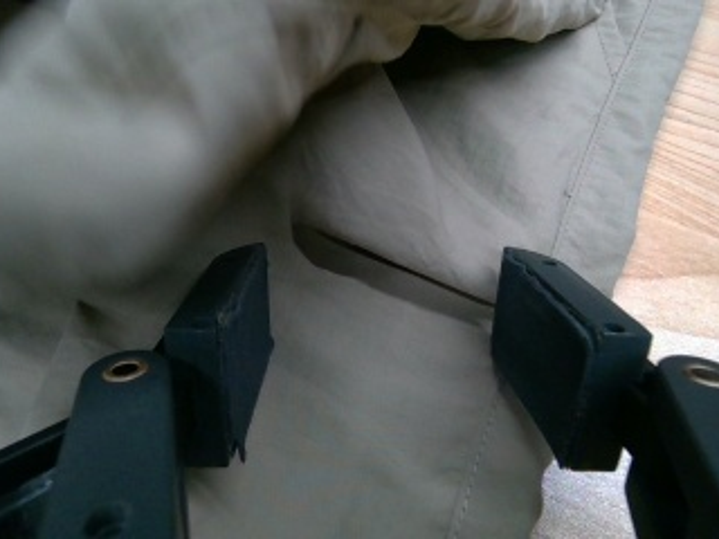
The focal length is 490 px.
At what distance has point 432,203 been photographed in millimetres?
115

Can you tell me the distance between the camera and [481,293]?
0.335 feet

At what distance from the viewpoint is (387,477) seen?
0.09 meters

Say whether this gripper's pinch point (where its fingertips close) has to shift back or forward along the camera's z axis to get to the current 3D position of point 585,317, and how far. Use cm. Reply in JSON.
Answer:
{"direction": "back", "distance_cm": 4.1}

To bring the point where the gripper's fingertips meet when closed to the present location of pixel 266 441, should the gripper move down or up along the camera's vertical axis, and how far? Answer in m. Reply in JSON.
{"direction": "down", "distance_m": 0.027}

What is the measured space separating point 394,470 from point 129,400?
0.05 metres

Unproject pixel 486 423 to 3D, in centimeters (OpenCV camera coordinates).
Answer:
(2.4, 2.9, 9.4)

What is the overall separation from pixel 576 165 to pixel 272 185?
0.07 metres

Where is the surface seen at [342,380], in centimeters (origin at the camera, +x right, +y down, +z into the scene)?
(-0.3, 2.2, 9.8)

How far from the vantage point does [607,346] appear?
6.9 cm

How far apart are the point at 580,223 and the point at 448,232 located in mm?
30

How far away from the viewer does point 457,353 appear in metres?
0.10

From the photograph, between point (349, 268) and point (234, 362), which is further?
point (349, 268)

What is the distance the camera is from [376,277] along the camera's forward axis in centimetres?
10.8

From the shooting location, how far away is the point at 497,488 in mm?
88

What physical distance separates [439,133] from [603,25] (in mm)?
79

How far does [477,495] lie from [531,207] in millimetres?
63

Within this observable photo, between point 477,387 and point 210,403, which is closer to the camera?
point 210,403

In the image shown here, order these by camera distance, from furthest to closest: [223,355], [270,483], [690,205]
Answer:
[690,205], [270,483], [223,355]

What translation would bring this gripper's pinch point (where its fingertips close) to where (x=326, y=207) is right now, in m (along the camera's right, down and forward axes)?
(-0.013, -0.021, 0.000)

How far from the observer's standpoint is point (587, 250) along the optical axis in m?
0.11

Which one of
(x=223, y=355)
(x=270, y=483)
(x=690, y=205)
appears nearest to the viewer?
(x=223, y=355)

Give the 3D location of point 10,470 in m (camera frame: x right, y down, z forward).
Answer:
(-0.045, 0.026, 0.060)

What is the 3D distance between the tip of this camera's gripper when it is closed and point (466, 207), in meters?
0.03

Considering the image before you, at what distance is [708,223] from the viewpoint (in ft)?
0.42
